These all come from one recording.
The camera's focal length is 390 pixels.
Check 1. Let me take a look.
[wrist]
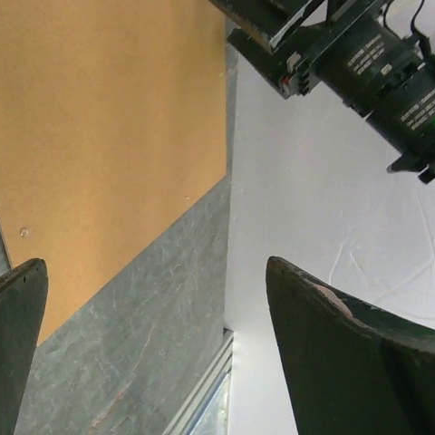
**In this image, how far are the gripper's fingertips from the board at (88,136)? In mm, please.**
133

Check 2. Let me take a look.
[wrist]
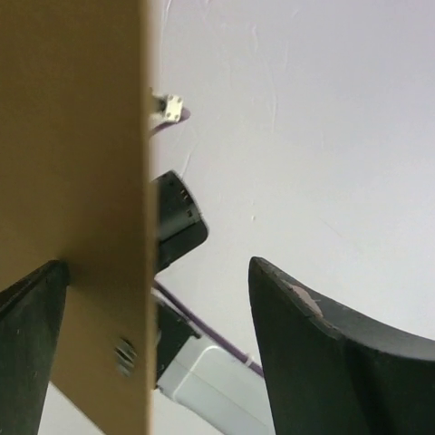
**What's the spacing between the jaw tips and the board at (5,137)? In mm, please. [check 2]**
75

